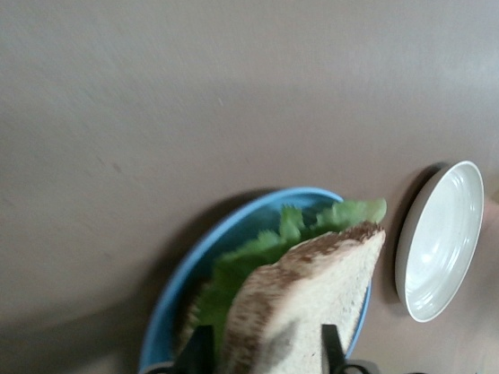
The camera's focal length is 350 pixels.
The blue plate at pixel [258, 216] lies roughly 3 in from the fingertips.
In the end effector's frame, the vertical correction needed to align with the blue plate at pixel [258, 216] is 2 in up.
